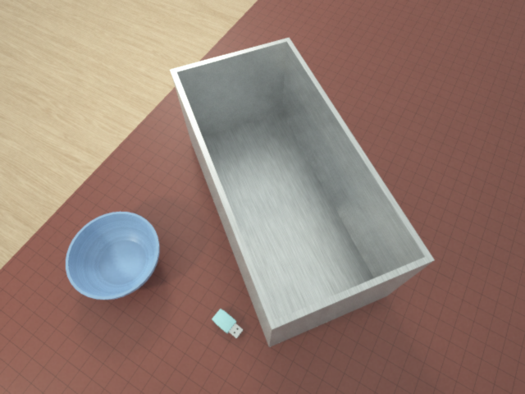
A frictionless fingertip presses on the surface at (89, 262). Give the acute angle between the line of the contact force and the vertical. 44°
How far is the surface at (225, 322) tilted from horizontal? 0°
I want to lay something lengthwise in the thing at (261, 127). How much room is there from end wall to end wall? 0.303 m
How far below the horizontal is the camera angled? 62°
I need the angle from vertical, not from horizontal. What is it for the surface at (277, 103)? 0°
